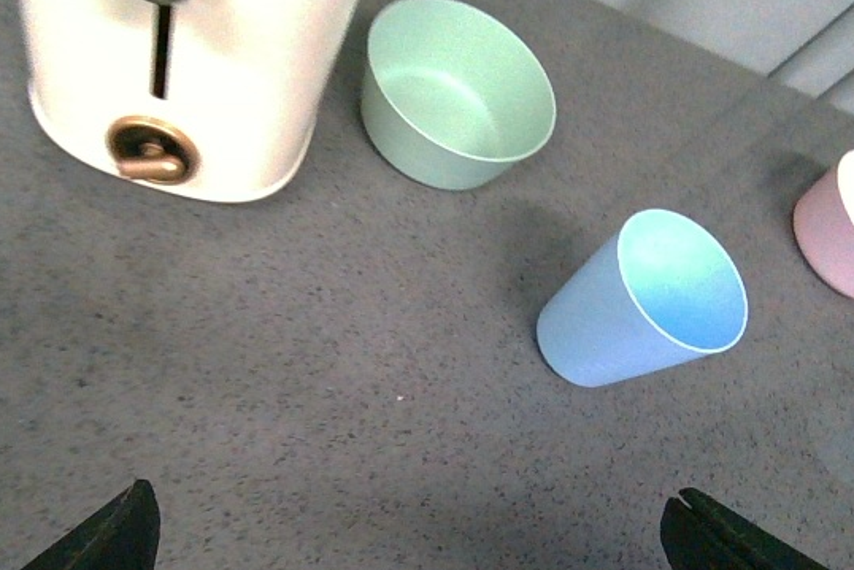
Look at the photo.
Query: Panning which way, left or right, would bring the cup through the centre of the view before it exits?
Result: Right.
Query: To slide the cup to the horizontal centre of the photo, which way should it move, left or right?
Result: Left.
